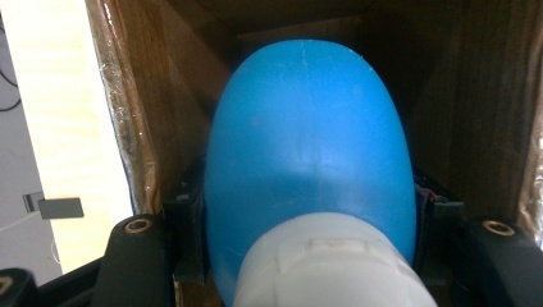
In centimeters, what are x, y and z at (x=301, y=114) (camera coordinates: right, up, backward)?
(0.8, 1.0, -7.1)

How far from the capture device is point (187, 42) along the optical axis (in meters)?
0.110

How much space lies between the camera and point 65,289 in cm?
6.2

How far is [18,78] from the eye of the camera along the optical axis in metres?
0.256

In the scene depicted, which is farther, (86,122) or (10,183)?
(10,183)

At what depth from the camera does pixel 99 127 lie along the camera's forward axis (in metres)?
0.260

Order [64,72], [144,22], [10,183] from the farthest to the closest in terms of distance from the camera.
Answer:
1. [10,183]
2. [64,72]
3. [144,22]

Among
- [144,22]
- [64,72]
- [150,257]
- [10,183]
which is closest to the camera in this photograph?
[150,257]

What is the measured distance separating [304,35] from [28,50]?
0.247m

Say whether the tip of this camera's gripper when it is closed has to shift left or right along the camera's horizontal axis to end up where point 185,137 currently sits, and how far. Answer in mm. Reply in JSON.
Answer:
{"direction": "left", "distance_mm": 36}

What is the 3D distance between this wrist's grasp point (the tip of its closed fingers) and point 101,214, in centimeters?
25.4

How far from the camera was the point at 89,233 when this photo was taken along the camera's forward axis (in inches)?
11.32

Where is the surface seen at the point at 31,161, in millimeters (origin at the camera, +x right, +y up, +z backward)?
(-865, -29, -992)

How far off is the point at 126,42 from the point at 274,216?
0.057 metres

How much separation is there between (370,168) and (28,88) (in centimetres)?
32.1

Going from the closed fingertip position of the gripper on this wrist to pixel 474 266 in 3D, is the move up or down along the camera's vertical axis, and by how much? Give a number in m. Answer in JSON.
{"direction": "down", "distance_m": 0.018}

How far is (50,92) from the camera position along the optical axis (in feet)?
0.844

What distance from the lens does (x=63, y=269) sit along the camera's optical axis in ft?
0.984

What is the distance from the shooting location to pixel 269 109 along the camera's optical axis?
0.072 meters

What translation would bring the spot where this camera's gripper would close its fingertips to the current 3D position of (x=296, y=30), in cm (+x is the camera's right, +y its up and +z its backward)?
(1.0, 10.5, -10.5)

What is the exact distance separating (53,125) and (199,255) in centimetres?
27.5

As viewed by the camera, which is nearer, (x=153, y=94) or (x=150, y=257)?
(x=150, y=257)

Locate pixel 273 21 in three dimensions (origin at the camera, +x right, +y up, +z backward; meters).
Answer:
(0.001, 0.093, -0.193)

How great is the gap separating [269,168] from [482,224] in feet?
0.173

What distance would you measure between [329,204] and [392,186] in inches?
0.73

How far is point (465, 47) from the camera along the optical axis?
9.2cm

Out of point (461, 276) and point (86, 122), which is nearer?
point (461, 276)
